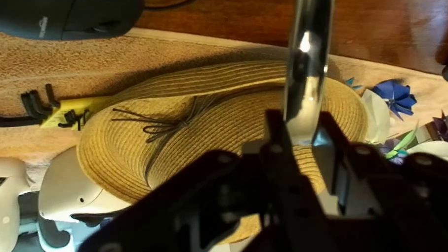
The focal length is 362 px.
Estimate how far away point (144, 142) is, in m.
0.370
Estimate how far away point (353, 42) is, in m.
0.358
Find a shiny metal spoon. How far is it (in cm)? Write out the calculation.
Pixel: (312, 24)
Endpoints: (293, 27), (330, 31)
Size in the image = sqrt((330 - 293)^2 + (31 - 27)^2) = 37 px
Real size: about 1.5 cm
Distance from the camera = focal length * real size / size in the image = 362 * 1.5 / 37 = 14.7 cm
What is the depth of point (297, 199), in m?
0.093
